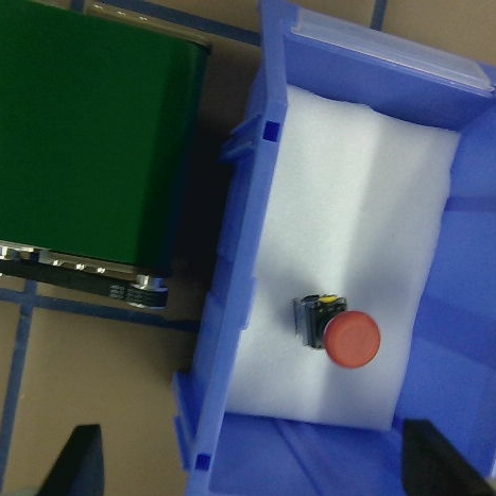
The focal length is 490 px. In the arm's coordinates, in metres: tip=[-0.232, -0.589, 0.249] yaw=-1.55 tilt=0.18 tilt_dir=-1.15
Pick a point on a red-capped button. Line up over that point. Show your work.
Red-capped button: pixel (351, 334)
Where the gripper would land: (176, 313)
Offset right in the image ≈ 0.103 m
Offset up in the image ≈ -0.001 m
Image right, in the arm's axes = (cos(yaw), sin(yaw)) = (cos(-1.55), sin(-1.55)) = (0.021, -1.000)
Image up, in the arm's axes = (-sin(yaw), cos(yaw)) = (1.000, 0.021)
Move = offset right * image right + offset up * image up = 0.103 * (0.021, -1.000) + (-0.001) * (1.000, 0.021) = (0.001, -0.103) m
New position = tip + move = (-0.232, -0.589) + (0.001, -0.103) = (-0.231, -0.692) m
Distance to move = sqrt(0.001^2 + (-0.103)^2) = 0.103 m
Lined up before moving (within 0.02 m)? 0.103 >= 0.02, so no
